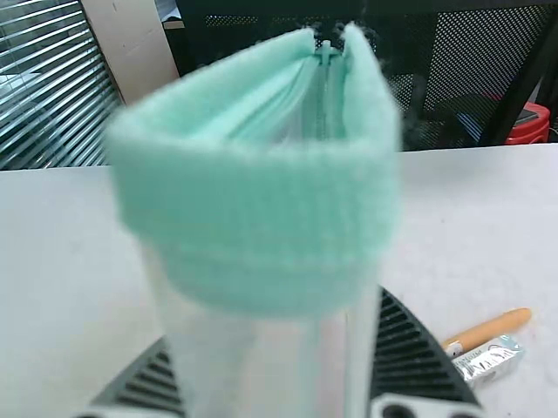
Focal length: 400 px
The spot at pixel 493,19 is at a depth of 0.569 meters.
